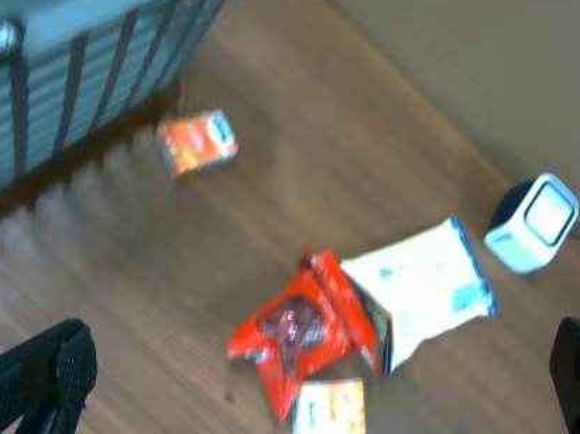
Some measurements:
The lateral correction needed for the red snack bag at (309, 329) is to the left.
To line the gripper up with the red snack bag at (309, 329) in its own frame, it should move 1.4 cm to the left and 25.7 cm down.
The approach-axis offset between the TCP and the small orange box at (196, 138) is 38.6 cm.
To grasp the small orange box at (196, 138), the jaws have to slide left.
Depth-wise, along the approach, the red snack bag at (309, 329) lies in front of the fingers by 27.0 cm.
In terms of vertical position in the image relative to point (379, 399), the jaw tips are further up.
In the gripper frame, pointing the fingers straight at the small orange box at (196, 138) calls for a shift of 13.5 cm to the left and 10.1 cm down.
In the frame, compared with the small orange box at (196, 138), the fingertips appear lower.
